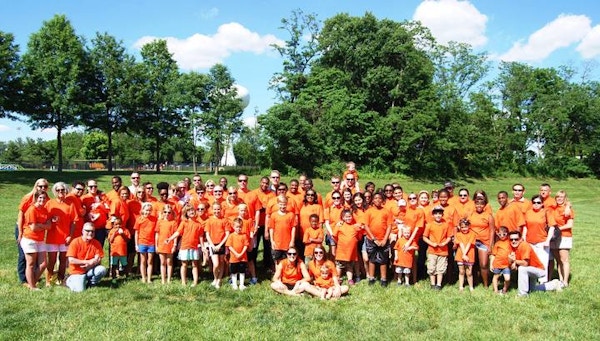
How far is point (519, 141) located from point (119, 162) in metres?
59.0

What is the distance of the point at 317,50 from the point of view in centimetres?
4306

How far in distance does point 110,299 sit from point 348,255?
4061mm

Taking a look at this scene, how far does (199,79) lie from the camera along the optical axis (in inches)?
1633

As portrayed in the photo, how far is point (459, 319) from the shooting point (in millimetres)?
6730

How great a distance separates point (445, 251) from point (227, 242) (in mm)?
3885

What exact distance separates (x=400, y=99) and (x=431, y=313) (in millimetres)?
36346

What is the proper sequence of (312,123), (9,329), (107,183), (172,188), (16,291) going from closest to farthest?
(9,329) → (16,291) → (172,188) → (107,183) → (312,123)

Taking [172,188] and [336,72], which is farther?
[336,72]

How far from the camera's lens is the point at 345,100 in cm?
3853

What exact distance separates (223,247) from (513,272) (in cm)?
580

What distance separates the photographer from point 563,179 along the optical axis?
162 ft

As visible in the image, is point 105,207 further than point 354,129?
No

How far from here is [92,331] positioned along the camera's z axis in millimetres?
5957

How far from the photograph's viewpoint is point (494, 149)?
47812mm

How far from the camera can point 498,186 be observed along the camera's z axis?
133 ft

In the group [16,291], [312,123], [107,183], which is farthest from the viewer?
[312,123]

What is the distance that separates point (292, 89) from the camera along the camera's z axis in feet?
138

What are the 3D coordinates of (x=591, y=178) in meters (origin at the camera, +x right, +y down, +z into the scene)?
(31.46, 0.86, 50.41)

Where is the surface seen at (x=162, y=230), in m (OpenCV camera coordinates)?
(-2.47, 1.08, 8.39)

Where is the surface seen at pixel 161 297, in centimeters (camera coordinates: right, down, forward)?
(-224, 205, 754)

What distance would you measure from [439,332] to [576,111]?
5651cm

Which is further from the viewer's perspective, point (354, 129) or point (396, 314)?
point (354, 129)
